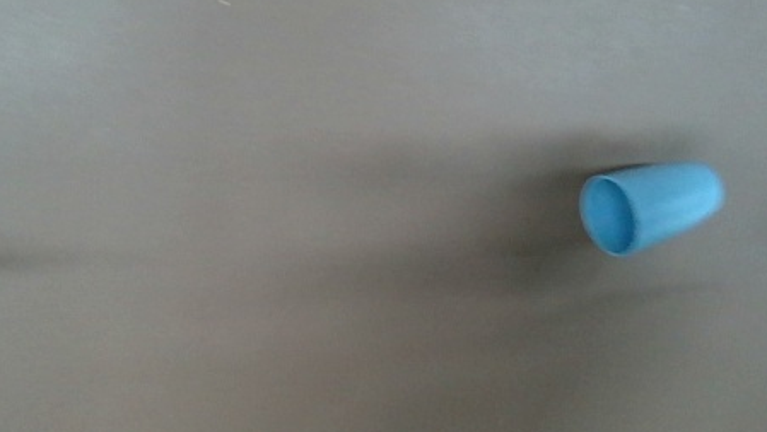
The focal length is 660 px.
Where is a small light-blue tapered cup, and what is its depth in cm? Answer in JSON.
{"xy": [636, 207], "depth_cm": 56.5}
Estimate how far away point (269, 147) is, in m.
0.583
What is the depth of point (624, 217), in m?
0.612
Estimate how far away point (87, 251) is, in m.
0.575
